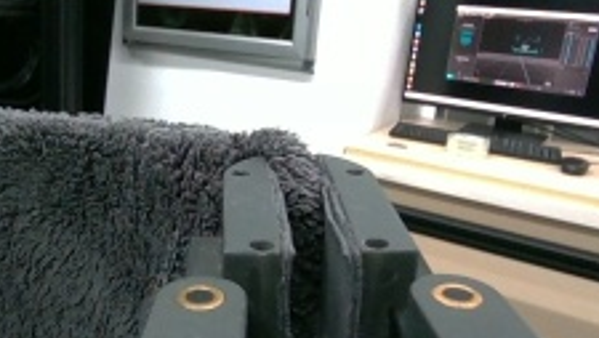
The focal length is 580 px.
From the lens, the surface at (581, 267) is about 1.0 m away.
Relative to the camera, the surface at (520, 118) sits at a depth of 1.7 m.
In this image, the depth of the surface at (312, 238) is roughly 0.1 m.
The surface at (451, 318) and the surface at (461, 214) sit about 1.4 m from each other.
